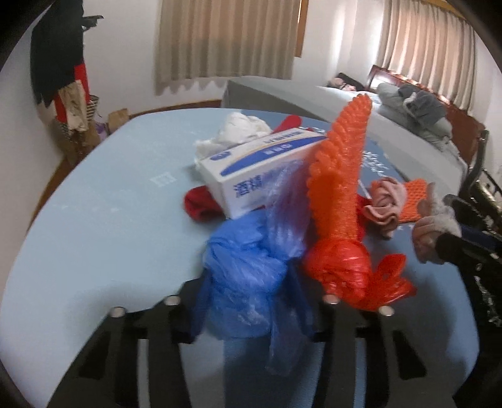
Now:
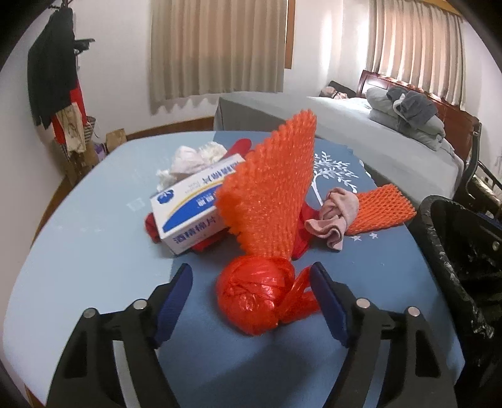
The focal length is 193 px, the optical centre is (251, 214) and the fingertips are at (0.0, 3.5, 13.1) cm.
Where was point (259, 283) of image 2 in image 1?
[352, 269]
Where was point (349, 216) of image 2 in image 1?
[401, 205]
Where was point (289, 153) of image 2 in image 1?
[354, 136]
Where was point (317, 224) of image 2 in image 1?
[374, 211]
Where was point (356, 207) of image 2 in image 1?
[403, 197]
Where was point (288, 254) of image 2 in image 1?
[355, 239]
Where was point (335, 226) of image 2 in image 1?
[395, 214]
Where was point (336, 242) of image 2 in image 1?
[391, 230]
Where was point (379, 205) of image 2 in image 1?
[414, 198]
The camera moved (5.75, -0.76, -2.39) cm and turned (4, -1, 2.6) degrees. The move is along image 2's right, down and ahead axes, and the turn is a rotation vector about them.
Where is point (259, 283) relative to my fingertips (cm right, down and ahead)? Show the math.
Match in image 1: (352, 269)
Lens distortion: too large to triangulate
Depth ~ 11.4 cm
Right of the camera ~ 0.5 cm
Down from the camera ~ 4.3 cm
From the fingertips = (right, down, depth) - fingertips = (0.5, 4.3, 11.4) - (0.0, 3.5, 13.1) = (0.5, 0.8, -1.7) cm
Between the fingers? yes
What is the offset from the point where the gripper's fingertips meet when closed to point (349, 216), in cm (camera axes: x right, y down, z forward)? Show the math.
Match in image 1: (401, 205)
Lens distortion: too large to triangulate
Depth ~ 17.9 cm
Right of the camera ~ 10.1 cm
Down from the camera ~ 0.3 cm
From the fingertips = (right, down, depth) - fingertips = (10.1, 0.3, 17.9) - (0.0, 3.5, 13.1) = (10.1, -3.2, 4.8) cm
Between the fingers? no
